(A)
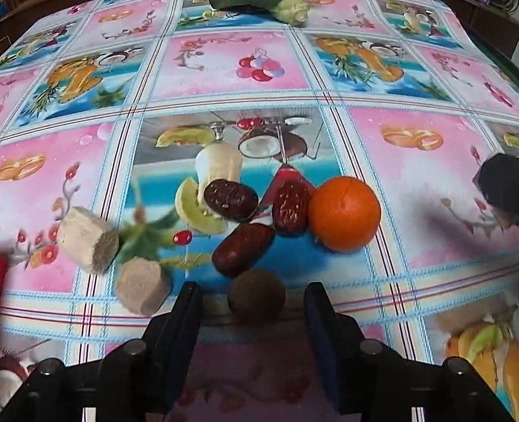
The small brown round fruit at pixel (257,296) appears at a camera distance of 11.0 cm.
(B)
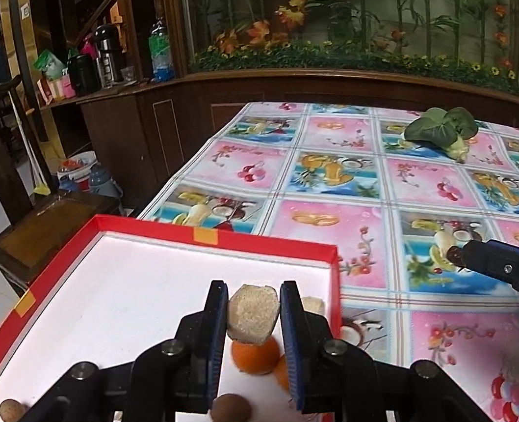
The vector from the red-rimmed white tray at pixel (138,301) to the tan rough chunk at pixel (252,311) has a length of 17.0 cm.
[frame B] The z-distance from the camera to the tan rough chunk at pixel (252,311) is 11.0 cm.
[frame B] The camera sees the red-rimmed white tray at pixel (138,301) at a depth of 24.0 cm.
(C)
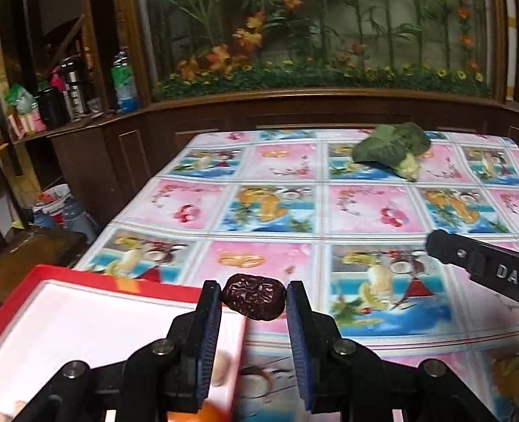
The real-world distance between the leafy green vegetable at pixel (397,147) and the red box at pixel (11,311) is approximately 58.1 cm.
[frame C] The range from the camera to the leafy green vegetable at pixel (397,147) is 45.1 cm.
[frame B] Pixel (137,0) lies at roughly 119.7 cm from the camera.
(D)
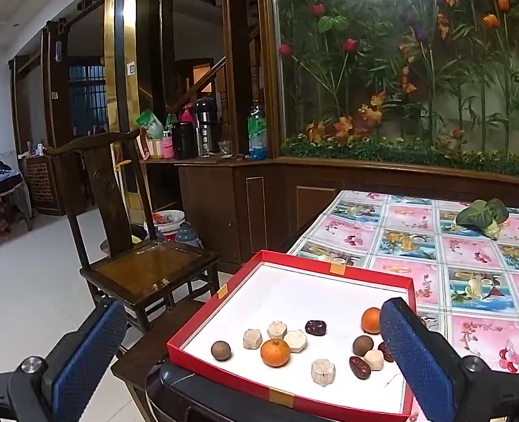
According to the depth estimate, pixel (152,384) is 29.8 cm from the camera.
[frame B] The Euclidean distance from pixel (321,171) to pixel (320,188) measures 4.3 cm.
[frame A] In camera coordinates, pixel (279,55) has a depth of 25.1 cm.
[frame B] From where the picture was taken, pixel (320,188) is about 39.6 cm away.
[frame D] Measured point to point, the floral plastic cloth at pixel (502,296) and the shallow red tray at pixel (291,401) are 39.7 cm apart.
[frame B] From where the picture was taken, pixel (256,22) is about 119.2 cm away.
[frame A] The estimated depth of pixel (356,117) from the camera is 19.8 cm.
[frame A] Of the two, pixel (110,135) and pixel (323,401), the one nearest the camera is pixel (323,401).
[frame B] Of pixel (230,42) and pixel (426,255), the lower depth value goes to pixel (426,255).
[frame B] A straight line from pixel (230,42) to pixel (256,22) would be 16.6 cm long.
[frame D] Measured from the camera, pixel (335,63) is 146.8 cm away.
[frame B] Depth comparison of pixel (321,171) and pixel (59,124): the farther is pixel (59,124).
